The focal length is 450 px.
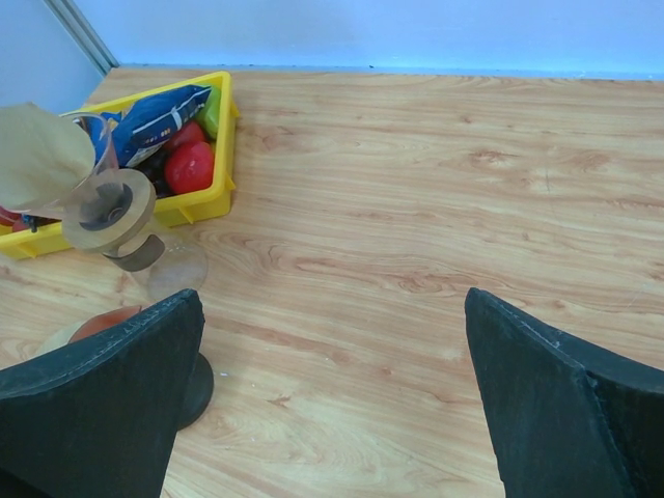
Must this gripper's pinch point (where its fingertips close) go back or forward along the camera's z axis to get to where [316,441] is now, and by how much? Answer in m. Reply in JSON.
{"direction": "forward", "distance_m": 0.275}

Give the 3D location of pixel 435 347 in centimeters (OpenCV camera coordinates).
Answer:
(10.4, 9.8, 44.5)

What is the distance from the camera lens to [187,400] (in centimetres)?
44.8

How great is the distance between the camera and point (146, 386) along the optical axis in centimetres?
10.5

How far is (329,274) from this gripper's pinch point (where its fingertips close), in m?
0.37

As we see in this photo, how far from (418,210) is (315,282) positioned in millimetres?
151

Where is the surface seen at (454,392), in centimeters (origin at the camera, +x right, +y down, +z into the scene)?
(11.6, 13.5, 41.8)

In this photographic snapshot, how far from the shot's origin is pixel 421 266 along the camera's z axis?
1.624ft

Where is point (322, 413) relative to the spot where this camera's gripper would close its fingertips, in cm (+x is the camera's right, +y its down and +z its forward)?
(-0.4, 14.4, 28.8)

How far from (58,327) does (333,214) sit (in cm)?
38.3

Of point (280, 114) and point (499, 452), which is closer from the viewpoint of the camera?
point (499, 452)

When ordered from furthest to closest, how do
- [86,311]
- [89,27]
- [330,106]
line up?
[89,27], [330,106], [86,311]

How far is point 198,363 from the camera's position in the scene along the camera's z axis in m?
0.48

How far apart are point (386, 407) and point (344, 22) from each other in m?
0.55

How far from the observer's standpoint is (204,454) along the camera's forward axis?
44.2 cm

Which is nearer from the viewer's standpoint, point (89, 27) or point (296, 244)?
point (296, 244)

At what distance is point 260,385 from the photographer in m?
0.47

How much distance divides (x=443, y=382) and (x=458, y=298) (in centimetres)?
9.0

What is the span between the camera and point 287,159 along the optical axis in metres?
0.63

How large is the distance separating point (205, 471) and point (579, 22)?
0.67 m

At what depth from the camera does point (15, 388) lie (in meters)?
0.07

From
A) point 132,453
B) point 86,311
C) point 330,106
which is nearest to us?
point 132,453

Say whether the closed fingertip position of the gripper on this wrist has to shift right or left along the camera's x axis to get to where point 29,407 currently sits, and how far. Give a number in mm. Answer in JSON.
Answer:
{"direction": "left", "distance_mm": 39}

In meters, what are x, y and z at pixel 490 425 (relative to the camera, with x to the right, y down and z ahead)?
(0.044, 0.050, 0.124)

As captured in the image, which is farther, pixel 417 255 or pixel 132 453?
pixel 417 255

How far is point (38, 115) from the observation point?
1.198ft

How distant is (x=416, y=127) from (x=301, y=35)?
0.26 m
